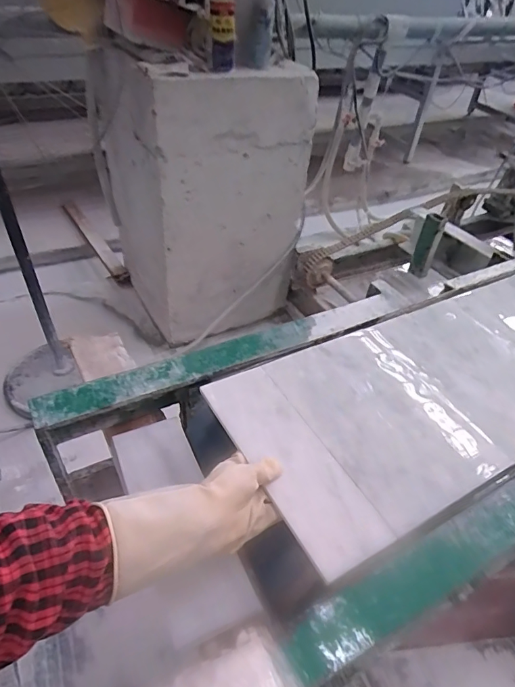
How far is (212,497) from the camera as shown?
431 millimetres

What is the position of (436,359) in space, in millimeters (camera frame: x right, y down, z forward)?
(293, 30, 715)

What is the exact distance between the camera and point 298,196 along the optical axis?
1.536 m

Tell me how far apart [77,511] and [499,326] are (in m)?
0.744

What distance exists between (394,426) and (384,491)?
104 millimetres

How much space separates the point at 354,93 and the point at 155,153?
1249 millimetres

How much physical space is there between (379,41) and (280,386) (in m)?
1.893

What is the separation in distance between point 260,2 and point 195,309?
3.092ft

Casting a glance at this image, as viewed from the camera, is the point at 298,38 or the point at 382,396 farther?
the point at 298,38

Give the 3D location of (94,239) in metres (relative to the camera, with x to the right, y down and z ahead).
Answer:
(-0.868, -0.542, 2.377)

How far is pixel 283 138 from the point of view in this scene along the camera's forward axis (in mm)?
1430

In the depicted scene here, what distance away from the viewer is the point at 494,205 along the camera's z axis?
7.563 feet

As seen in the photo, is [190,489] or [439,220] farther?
[439,220]

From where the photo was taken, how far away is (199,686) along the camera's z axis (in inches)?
14.76

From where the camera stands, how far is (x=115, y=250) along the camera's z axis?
2.252m

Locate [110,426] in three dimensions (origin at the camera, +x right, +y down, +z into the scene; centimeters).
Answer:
(-23.2, 13.4, 68.2)

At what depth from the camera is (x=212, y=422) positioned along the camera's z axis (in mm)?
672

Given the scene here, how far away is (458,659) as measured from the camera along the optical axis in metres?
1.009

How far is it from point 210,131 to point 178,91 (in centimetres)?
12.8

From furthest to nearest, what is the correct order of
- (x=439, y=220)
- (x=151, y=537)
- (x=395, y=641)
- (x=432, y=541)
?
(x=439, y=220), (x=395, y=641), (x=432, y=541), (x=151, y=537)

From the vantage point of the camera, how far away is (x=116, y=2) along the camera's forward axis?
1.178m

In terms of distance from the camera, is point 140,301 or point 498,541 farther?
point 140,301

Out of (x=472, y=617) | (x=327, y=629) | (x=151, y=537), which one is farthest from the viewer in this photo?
(x=472, y=617)
